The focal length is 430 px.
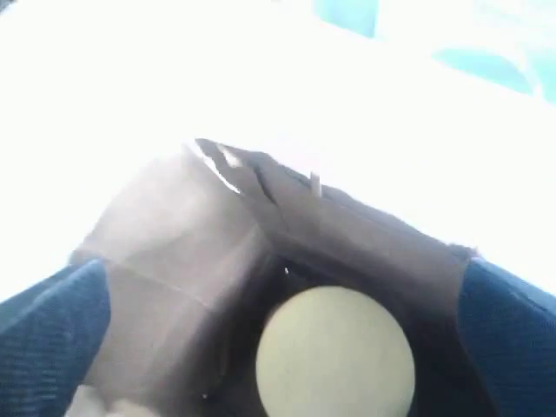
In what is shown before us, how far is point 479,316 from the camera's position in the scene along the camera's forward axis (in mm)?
90

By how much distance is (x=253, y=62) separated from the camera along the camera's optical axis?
1.907ft

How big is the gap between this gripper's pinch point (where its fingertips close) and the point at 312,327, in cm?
14.4

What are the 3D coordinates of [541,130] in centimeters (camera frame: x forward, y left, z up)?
(46.8, -28.6, 6.6)

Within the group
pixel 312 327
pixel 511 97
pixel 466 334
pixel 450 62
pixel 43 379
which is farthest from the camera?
pixel 450 62

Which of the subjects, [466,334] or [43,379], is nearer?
[43,379]

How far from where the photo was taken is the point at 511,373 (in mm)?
76

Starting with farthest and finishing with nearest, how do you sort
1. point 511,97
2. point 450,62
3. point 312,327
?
1. point 450,62
2. point 511,97
3. point 312,327

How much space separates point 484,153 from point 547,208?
0.269ft

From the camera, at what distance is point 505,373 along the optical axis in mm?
78

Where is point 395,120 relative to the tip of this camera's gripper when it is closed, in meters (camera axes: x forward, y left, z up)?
(0.386, -0.138, 0.118)

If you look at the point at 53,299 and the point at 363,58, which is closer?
the point at 53,299

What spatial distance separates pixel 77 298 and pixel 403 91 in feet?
1.622

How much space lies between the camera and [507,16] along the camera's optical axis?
0.586m

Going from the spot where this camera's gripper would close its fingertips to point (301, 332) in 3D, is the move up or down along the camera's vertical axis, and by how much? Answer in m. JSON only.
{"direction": "down", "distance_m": 0.050}

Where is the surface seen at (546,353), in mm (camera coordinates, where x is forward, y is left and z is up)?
(72, -45, -27)

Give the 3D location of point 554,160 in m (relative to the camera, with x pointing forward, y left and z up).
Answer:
(0.451, -0.289, 0.033)

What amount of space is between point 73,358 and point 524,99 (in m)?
0.535

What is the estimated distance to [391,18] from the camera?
1.972 ft

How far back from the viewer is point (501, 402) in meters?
0.079

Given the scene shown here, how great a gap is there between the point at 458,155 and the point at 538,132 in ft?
0.287

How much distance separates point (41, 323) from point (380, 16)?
621 millimetres

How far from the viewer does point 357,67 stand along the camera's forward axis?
550mm

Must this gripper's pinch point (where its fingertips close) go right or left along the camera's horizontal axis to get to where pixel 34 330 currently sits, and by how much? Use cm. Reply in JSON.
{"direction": "left", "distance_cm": 4.5}

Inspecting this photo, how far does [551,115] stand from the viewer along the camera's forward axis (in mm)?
475

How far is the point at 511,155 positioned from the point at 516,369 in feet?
1.456
